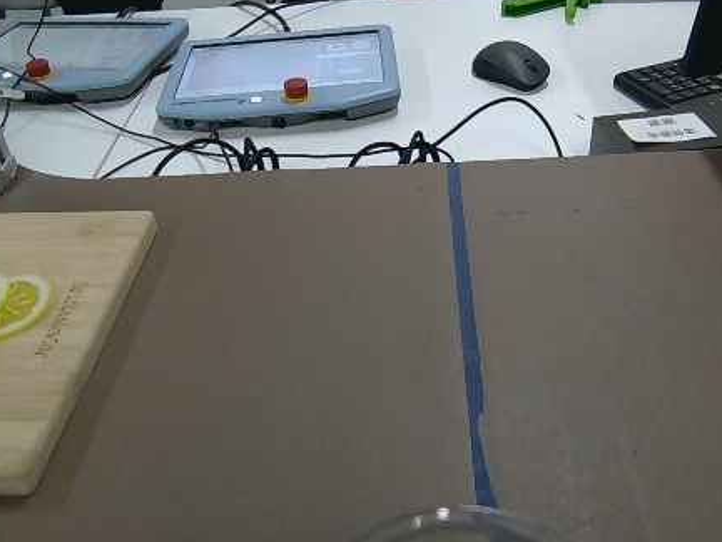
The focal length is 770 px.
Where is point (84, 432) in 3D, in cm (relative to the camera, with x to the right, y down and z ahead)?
(-15.7, 9.1, 45.3)

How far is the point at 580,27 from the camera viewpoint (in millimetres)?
1086

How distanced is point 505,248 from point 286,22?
2.379 ft

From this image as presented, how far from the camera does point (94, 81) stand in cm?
100.3

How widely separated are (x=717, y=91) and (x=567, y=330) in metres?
0.543

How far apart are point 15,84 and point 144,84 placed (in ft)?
0.526

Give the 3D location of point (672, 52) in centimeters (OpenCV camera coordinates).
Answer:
(41.6, -29.1, 100.3)

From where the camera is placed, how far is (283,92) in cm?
92.9

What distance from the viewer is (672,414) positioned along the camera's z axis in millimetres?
428

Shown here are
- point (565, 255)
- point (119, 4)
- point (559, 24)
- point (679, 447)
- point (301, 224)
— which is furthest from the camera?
point (119, 4)

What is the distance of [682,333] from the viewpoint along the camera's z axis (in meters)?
0.474

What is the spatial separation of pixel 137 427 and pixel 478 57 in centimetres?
70.8

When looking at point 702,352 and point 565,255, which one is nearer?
point 702,352

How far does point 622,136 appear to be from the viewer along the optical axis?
2.370 ft

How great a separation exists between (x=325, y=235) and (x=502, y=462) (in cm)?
23.4

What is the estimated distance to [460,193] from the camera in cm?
60.8

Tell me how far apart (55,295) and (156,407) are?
119mm

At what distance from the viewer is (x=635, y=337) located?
1.557 feet

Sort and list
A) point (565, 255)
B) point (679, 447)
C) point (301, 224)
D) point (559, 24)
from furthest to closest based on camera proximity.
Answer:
point (559, 24)
point (301, 224)
point (565, 255)
point (679, 447)

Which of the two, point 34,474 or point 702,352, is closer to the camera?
point 34,474

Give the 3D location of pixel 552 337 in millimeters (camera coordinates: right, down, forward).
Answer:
(119, 41, 480)

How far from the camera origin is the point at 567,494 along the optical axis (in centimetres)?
39.7

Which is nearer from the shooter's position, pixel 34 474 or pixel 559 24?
pixel 34 474
